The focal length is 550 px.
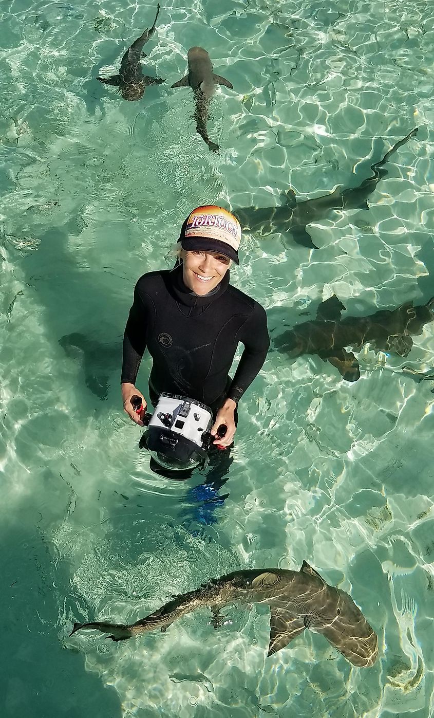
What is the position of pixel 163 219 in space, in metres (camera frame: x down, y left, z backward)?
(-1.70, 0.66, -6.73)

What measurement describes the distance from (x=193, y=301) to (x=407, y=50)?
7.94 metres

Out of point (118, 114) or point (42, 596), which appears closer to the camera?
point (42, 596)

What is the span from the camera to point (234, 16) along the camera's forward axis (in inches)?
357

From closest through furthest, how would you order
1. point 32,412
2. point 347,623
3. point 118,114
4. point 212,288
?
point 212,288
point 347,623
point 32,412
point 118,114

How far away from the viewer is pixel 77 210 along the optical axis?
21.8 ft

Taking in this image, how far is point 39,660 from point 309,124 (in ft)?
24.3

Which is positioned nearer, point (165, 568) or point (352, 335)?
point (165, 568)

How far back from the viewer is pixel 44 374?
5512mm

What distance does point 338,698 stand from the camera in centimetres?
444

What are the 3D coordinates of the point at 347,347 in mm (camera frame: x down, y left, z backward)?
(-127, -1402, -5926)

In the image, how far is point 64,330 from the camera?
577cm

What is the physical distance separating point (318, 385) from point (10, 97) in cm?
592

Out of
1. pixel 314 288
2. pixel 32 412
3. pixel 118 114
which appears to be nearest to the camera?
pixel 32 412

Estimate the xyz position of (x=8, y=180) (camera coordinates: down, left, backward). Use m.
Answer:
(-2.20, 2.57, -6.81)

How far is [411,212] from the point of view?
737cm

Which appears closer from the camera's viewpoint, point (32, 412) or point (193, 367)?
point (193, 367)

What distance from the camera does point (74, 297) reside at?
6.00 m

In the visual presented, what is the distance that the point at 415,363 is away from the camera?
6109 millimetres

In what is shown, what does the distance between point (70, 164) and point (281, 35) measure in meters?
4.44

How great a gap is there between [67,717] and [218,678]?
117 cm

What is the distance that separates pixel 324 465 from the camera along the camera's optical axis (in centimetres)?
542

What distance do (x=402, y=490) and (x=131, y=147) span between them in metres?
5.47
